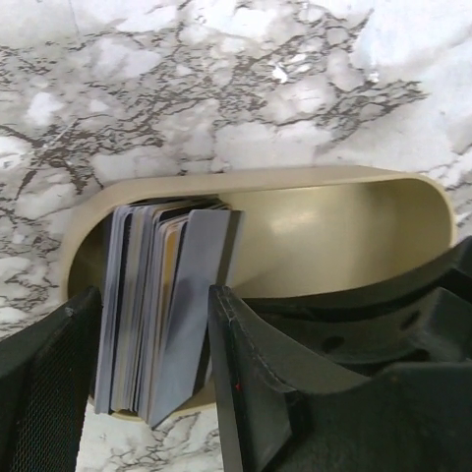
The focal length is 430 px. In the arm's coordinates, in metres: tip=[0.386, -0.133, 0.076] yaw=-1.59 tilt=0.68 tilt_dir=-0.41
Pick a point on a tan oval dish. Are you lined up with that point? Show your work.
Tan oval dish: pixel (346, 223)
Going straight down, the gripper lands at: (153, 293)
Error right in the image ≈ 0.129 m
Error up in the image ≈ 0.004 m
Image right, in the arm's axes = (cos(yaw), sin(yaw)) = (cos(-1.59), sin(-1.59)) = (-0.019, -1.000)
Image up, in the arm's axes = (-sin(yaw), cos(yaw)) = (1.000, -0.019)
Move = error right × image right + error up × image up = 0.129 × (-0.019, -1.000) + 0.004 × (1.000, -0.019) = (0.002, -0.129) m
New position = tip + move = (0.386, -0.133) + (0.002, -0.129) = (0.388, -0.262) m
Length of the move = √(0.002² + (-0.129)²) = 0.129 m
Lined up (within 0.02 m)? 0.129 ≥ 0.02, so no
